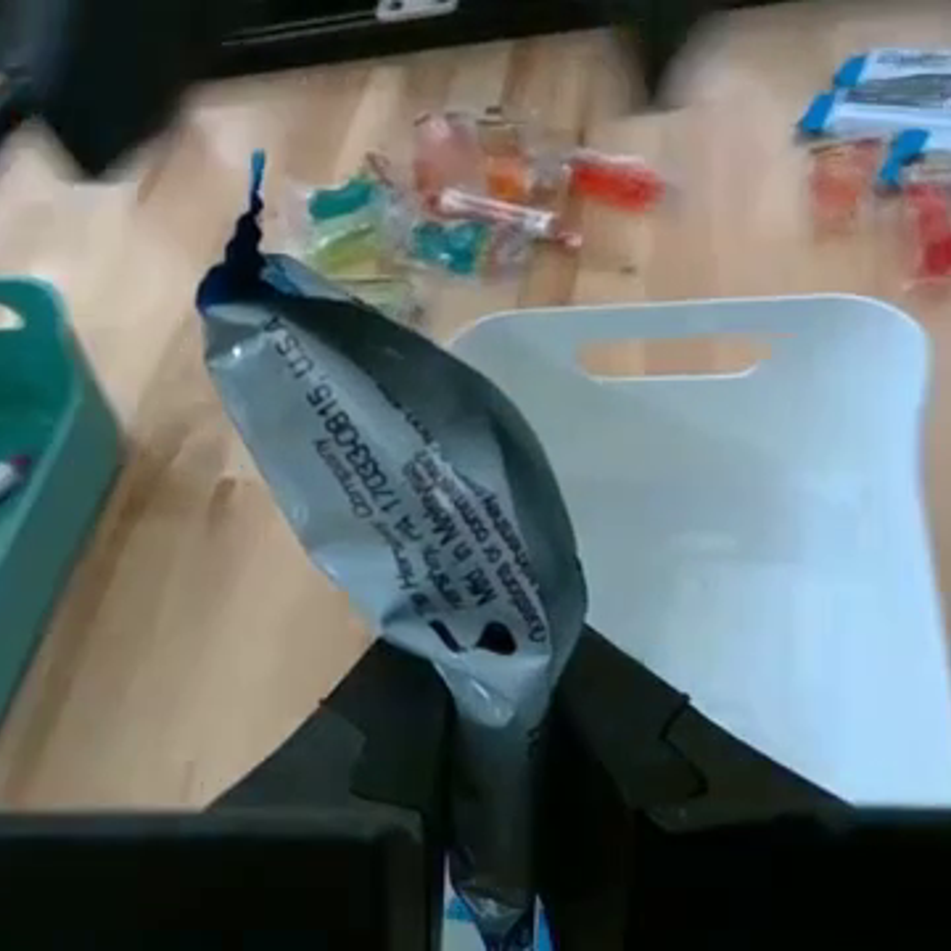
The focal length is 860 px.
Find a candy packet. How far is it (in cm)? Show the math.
Location: (387, 437)
Edges: (334, 578), (553, 473)
Size in the image = √((553 − 334)² + (578 − 473)²) = 243 px
True size ≈ 2.2 cm
Distance from the camera = focal length × true size / size in the image = 860 × 2.2 / 243 = 7.8 cm
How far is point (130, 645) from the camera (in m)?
0.335
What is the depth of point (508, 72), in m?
0.498
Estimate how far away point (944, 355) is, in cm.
31.7
